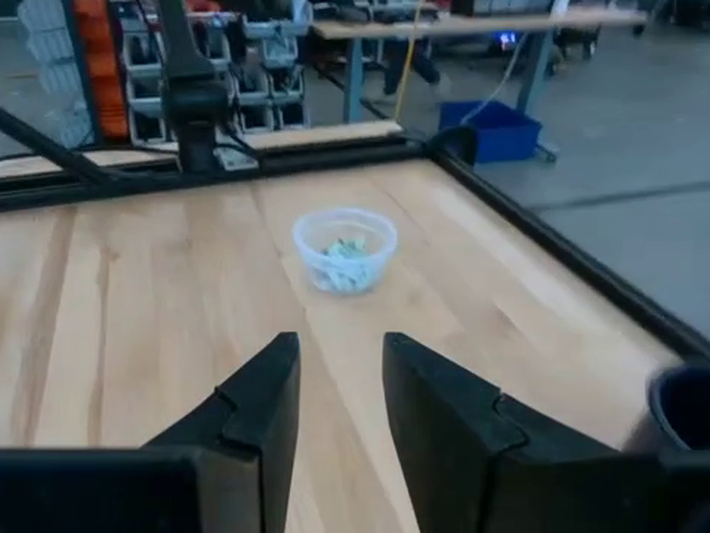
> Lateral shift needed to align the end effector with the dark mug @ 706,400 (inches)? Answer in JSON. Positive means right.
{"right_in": 9.8}
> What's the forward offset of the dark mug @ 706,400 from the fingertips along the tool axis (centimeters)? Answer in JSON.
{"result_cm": 15.5}
